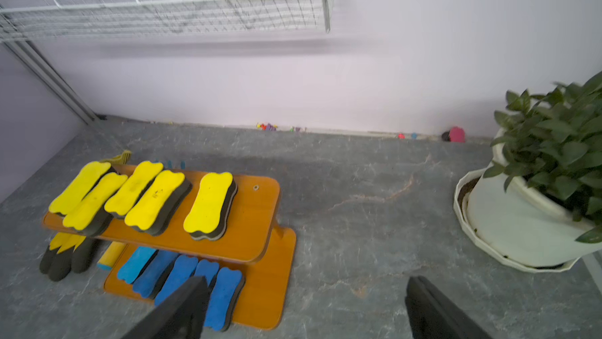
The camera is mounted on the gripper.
**Question:** What's the sideways correction so the jaws line up with the white pot located at (x=523, y=232)?
(A) right: 0.267 m
(B) left: 0.267 m
**Answer:** A

**Question:** What forward distance along the approach axis separates the fingertips from the white pot located at (x=523, y=232)?
(A) 0.217 m
(B) 0.151 m
**Answer:** B

